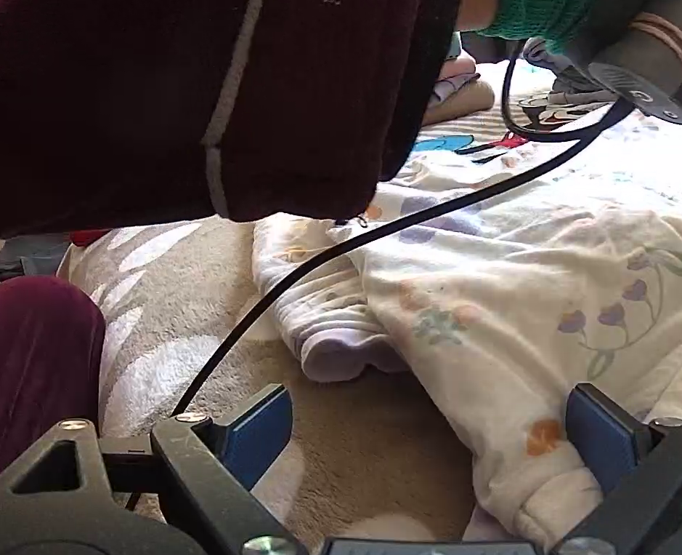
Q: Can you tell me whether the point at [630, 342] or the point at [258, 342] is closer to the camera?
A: The point at [630, 342]
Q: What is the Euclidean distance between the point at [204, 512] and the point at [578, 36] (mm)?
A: 159 millimeters
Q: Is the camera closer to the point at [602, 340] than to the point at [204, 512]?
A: No
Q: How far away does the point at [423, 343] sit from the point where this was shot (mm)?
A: 153 millimeters
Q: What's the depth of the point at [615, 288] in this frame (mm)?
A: 146 millimeters
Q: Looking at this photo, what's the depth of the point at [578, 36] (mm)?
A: 144 millimeters
